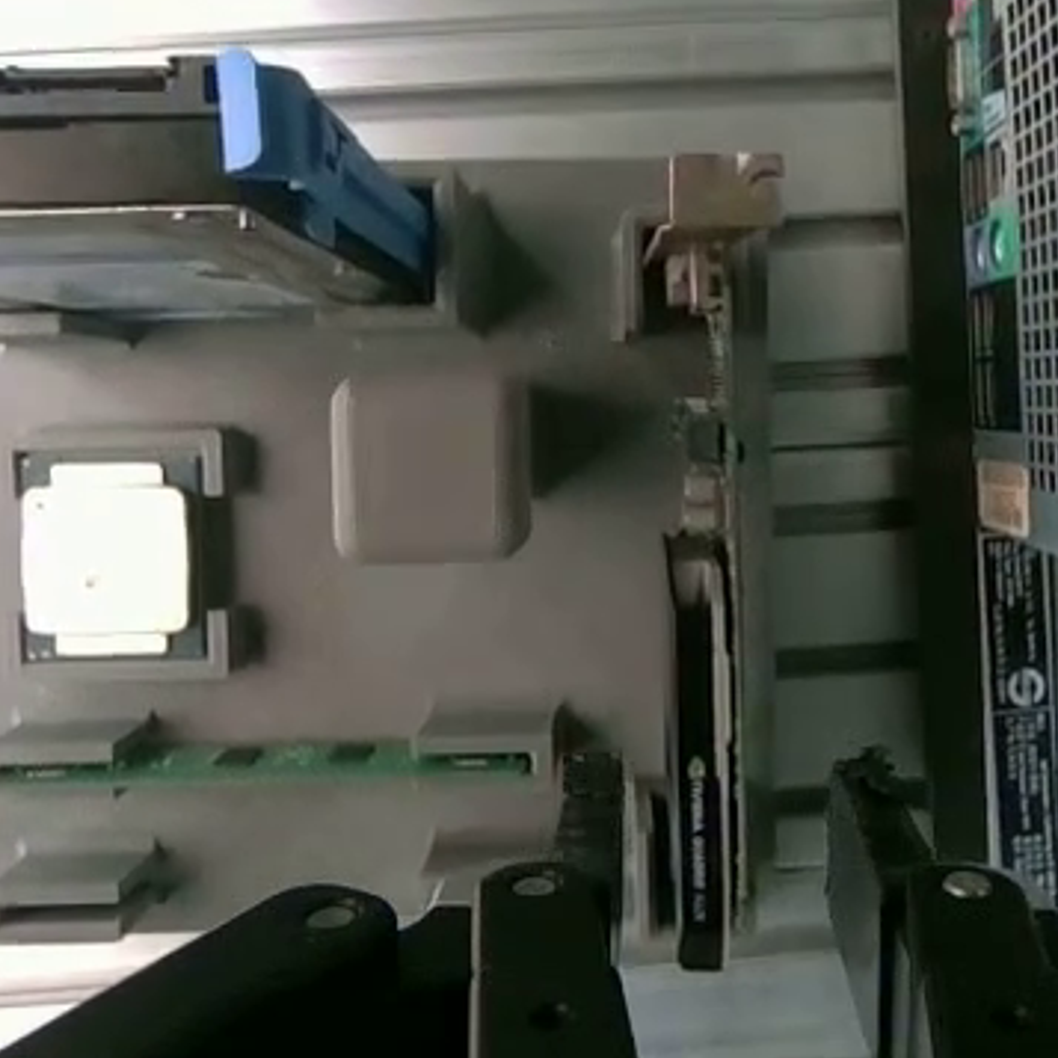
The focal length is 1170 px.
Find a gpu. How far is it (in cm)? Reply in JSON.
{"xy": [703, 733], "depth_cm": 24.5}
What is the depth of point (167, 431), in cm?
30.5
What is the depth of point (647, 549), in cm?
32.2
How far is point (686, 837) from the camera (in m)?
0.248
